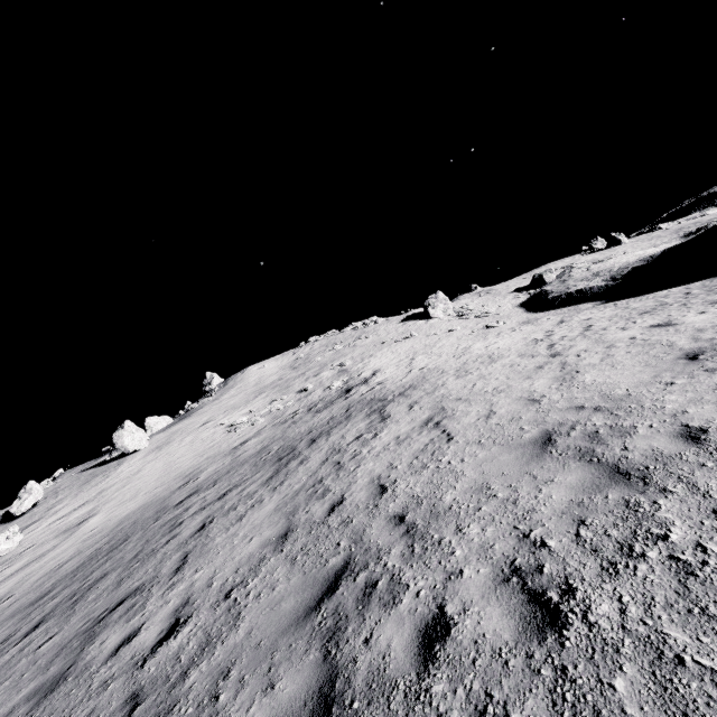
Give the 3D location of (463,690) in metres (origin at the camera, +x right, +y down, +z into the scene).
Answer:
(0.82, 2.59, 2.79)

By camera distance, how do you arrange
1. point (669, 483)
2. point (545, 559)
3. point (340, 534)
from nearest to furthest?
point (545, 559) < point (669, 483) < point (340, 534)

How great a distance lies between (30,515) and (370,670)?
28.4 meters

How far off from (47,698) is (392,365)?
22.7m

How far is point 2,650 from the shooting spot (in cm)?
830

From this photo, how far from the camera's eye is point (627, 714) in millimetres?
2199

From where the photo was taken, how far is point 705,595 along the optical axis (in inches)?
105

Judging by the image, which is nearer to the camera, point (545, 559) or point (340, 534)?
point (545, 559)

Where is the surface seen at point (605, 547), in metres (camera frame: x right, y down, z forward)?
(2.39, 1.83, 3.47)

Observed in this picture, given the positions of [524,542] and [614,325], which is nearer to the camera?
[524,542]

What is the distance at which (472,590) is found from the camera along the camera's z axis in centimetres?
367

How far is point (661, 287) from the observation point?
84.9 feet

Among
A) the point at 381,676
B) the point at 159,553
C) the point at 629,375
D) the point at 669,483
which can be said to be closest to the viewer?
the point at 381,676

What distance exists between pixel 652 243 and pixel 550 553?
63.9 m

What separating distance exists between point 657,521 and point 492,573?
5.49 feet

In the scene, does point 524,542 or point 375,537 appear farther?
point 375,537

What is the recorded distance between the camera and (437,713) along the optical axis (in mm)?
2725

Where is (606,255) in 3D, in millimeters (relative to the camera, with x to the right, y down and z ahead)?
(38005, -15700, 54906)

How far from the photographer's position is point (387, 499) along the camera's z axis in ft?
21.6

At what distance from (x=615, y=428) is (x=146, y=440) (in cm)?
3116

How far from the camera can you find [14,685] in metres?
6.52

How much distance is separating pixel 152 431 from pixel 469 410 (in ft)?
149

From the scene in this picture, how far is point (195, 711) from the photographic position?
3.91m
